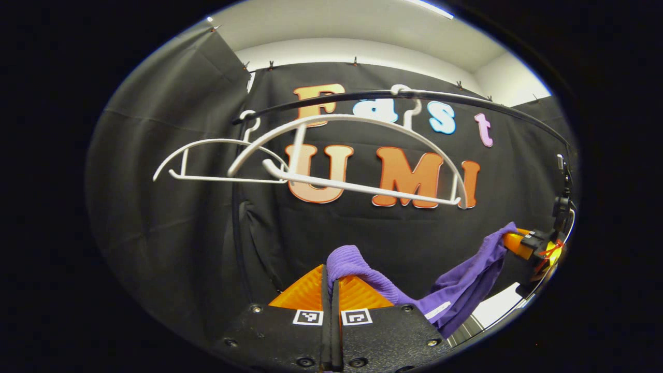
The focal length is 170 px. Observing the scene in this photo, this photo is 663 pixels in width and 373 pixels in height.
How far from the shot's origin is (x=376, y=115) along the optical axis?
2.336 ft

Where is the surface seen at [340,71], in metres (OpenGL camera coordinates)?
(0.059, 0.790, -0.742)

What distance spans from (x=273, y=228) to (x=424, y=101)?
47.41 inches

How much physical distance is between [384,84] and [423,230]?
0.92 meters

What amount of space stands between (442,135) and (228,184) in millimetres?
1132

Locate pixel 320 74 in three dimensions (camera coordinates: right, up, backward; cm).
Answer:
(-6.0, 75.8, -75.0)

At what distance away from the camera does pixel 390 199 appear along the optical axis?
0.74 m

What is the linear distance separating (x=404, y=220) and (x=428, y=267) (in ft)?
1.22

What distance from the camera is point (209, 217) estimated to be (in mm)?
542

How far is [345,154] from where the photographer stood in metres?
0.73

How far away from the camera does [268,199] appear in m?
0.87

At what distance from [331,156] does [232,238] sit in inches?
26.10

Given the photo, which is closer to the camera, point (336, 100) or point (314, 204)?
point (336, 100)

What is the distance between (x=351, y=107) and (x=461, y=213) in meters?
0.86

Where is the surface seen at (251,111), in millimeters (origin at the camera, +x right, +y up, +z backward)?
(-185, 205, -316)

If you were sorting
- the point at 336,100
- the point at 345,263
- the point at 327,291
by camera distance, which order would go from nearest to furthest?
the point at 327,291, the point at 345,263, the point at 336,100

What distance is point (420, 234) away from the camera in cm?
74.0

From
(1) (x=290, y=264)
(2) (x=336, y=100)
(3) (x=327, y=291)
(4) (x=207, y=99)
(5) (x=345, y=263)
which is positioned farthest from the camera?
(1) (x=290, y=264)

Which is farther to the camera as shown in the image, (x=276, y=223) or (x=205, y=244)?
(x=276, y=223)

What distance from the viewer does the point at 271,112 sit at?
296 millimetres

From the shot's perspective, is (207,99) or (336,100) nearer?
(336,100)

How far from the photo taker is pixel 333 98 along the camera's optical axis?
240 mm

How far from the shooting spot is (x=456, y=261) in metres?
0.67
